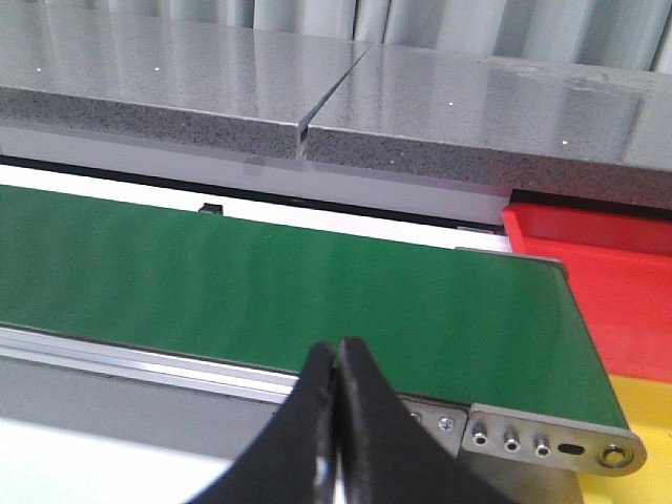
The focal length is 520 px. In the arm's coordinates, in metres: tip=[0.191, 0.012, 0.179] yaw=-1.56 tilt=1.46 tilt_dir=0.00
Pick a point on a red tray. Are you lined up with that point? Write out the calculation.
Red tray: pixel (599, 277)
Going straight down, the gripper lands: below the picture
Offset right in the picture ≈ 0.253 m
Offset up in the picture ≈ 0.326 m
Picture right, in the arm's axes = (cos(yaw), sin(yaw)) = (cos(-1.56), sin(-1.56)) = (0.011, -1.000)
Picture up, in the arm's axes = (-sin(yaw), cos(yaw)) = (1.000, 0.011)
Move = offset right · picture right + offset up · picture up = 0.253 · (0.011, -1.000) + 0.326 · (1.000, 0.011) = (0.329, -0.249) m
Target = tip + move = (0.191, 0.012) + (0.329, -0.249) = (0.520, -0.237) m
Length of the move = √(0.329² + (-0.249)²) = 0.413 m
Lined up (within 0.02 m)? 0.413 ≥ 0.02, so no
